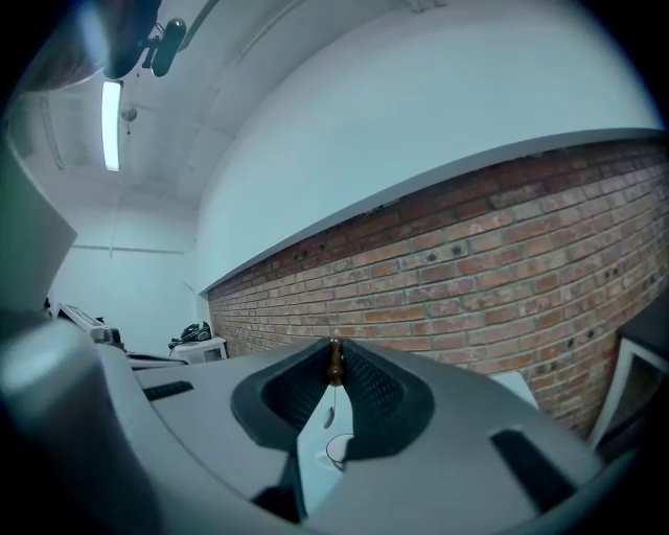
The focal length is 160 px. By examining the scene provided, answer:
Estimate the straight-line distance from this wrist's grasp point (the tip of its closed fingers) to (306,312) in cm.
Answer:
72.9

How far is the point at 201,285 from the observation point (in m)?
1.847

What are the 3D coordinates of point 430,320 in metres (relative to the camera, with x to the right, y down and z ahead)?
(0.316, 0.188, 0.469)

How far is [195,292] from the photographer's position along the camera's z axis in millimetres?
2085

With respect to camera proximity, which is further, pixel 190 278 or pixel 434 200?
pixel 190 278

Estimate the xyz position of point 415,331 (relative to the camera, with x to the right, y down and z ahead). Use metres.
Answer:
(0.278, 0.236, 0.494)

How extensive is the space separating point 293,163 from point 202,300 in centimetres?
269.0

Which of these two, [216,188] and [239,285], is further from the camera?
[216,188]

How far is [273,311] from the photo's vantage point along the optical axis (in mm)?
973

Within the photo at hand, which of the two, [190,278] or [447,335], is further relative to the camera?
[190,278]

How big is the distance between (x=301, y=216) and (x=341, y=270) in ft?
0.923

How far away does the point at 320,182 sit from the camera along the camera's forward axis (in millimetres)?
574

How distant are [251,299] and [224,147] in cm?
196.2

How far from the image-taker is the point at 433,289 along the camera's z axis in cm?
47.0

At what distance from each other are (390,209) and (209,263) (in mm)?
1920

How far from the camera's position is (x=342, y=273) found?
67.6 centimetres

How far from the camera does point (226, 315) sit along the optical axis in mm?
1547

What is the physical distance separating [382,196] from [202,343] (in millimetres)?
2343

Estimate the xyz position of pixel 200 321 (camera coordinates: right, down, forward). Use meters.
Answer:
(-2.197, 0.922, 2.011)

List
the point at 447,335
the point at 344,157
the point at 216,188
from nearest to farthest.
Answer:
1. the point at 447,335
2. the point at 344,157
3. the point at 216,188

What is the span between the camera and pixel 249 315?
1182 mm

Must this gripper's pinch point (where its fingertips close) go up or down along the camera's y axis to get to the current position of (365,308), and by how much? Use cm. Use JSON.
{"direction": "down", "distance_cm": 12.4}

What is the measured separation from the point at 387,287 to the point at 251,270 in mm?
1046

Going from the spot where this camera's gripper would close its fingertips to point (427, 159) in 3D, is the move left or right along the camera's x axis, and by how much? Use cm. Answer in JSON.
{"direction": "right", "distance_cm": 26.1}

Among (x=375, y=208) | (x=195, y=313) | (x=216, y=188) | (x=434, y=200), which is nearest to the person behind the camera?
(x=434, y=200)

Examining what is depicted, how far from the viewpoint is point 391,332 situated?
54.2 cm

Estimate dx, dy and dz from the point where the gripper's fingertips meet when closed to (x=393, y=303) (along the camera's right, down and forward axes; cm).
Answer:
(21.6, 8.9, 43.9)
